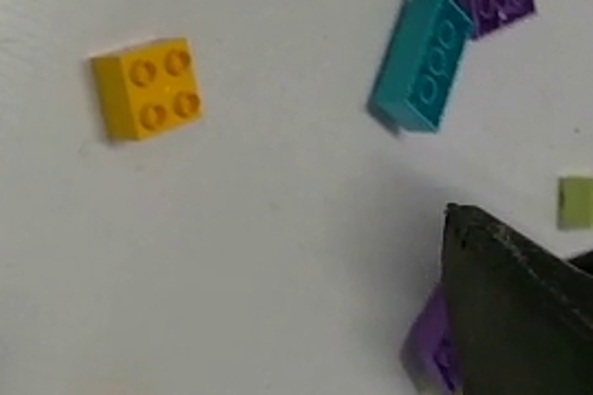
If the camera turned away from the teal lego near x=424, y=58 by mistake, from which edge of the view would the teal lego near x=424, y=58 leave, right or left? right
When the orange square lego near x=148, y=87 is spotted before the teal lego near x=424, y=58 during a straight side-to-side glance across the photo, toward which side, left or right, is the glance moving? right
If the camera rolled a half turn around its lens axis, which side of the image would the orange square lego near x=148, y=87 be on, right or left? right
